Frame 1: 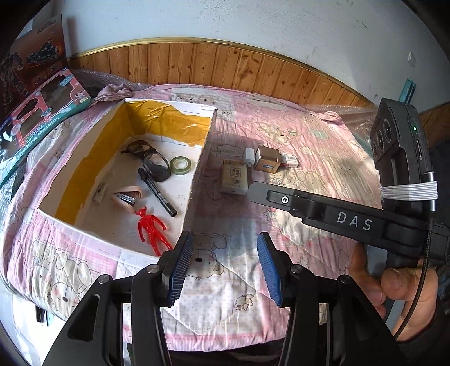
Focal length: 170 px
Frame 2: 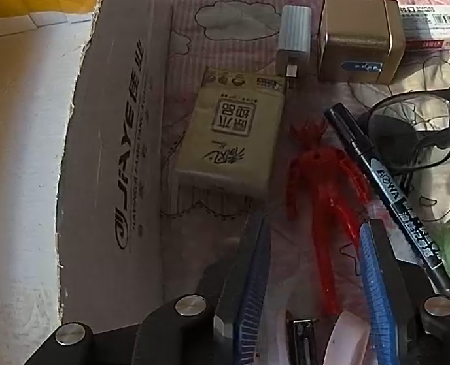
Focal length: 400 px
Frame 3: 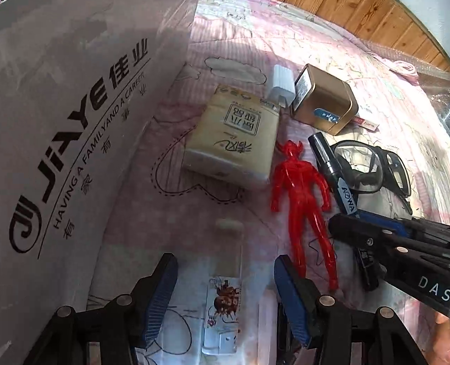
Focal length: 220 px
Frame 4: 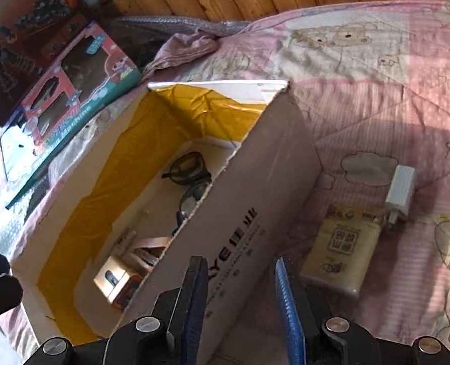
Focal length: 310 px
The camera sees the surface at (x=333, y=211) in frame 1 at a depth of 79 millimeters.
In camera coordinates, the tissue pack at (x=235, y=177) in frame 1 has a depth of 355 millimeters.
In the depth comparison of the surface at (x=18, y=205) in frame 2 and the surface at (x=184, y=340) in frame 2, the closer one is the surface at (x=184, y=340) in frame 2.
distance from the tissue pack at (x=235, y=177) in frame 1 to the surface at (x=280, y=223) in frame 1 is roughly 132 millimeters
